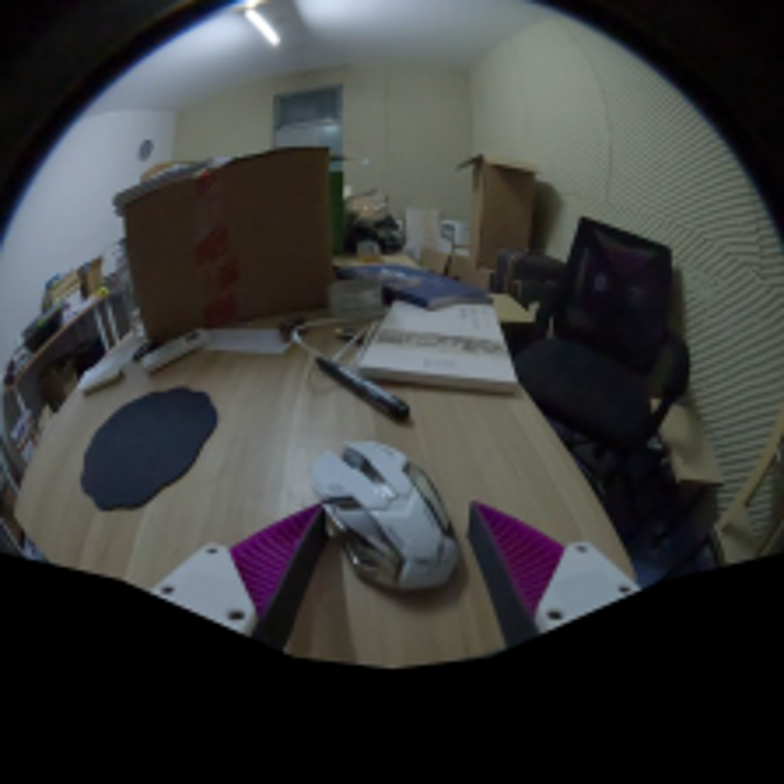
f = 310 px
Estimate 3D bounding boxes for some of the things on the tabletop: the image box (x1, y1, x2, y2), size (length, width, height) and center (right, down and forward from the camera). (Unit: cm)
- white computer mouse: [312, 441, 458, 592], [8.9, 6.3, 5.3], [-0.4, 7.9, 16.9] cm

